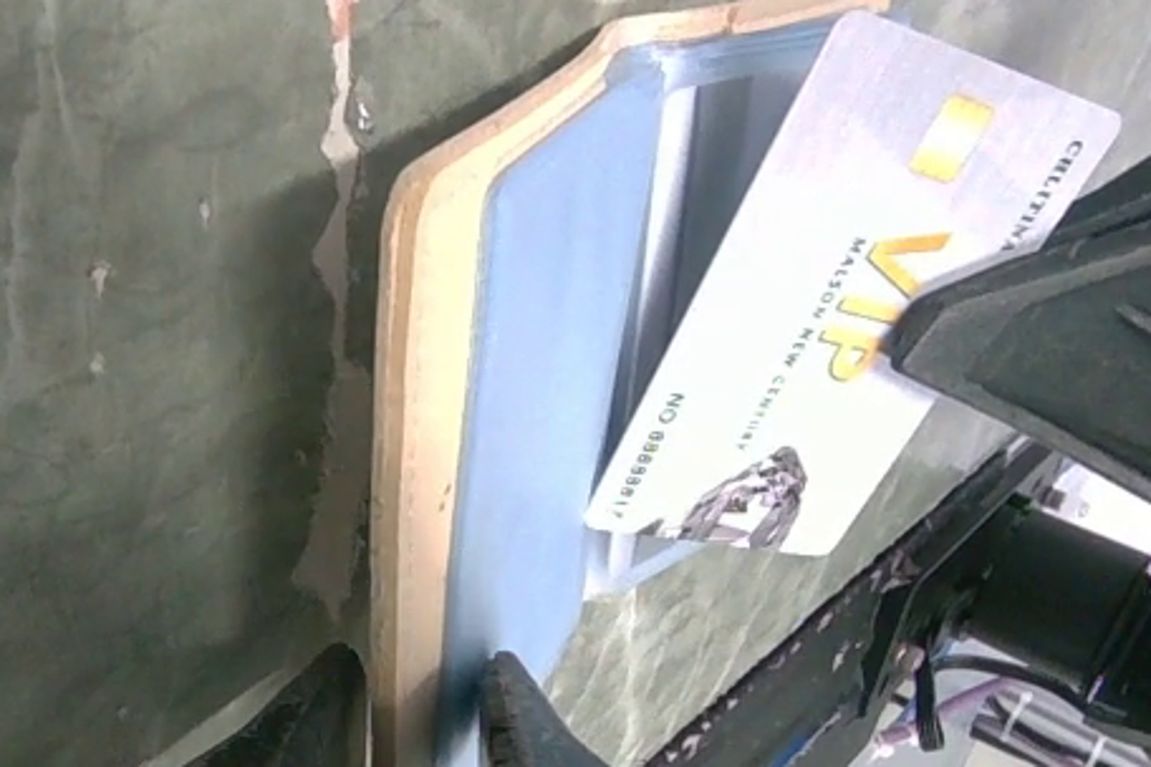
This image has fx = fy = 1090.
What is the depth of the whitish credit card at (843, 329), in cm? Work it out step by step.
True size ≈ 8.4 cm
Edge pixels: (733, 542), (984, 61)
Size in pixels = √((984 - 733)² + (542 - 61)²) = 543 px
Distance from the camera = focal length · true size / size in pixels = 1090 · 8.4 / 543 = 16.9 cm
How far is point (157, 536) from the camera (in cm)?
12.6
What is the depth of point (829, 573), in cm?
34.4
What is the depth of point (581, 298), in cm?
15.6
